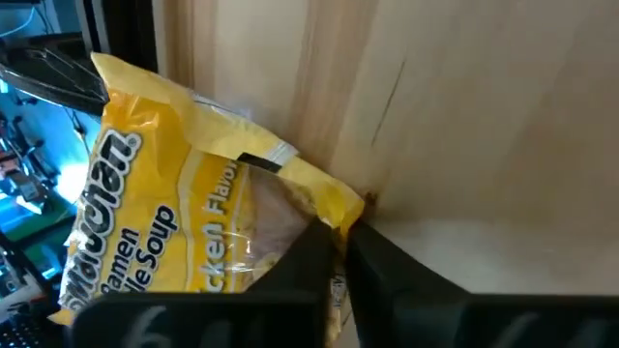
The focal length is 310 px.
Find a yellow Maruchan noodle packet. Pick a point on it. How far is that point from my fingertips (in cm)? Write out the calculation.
Where the fingertips would meet: pixel (340, 231), depth ≈ 11.0 cm
Yellow Maruchan noodle packet: pixel (165, 204), depth ≈ 10.1 cm
Ahead = object depth - fingertip depth = 10.1 - 11.0 = -0.9 cm
Right of the fingertips ≈ -5.7 cm
Down from the fingertips ≈ -1.0 cm
Total distance = sqrt(ahead^2 + right^2 + down^2) = sqrt((-0.9)^2 + (-5.7)^2 + (-1.0)^2) = 5.9 cm
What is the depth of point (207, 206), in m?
0.102
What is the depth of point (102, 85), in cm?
12.3
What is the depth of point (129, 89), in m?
0.095
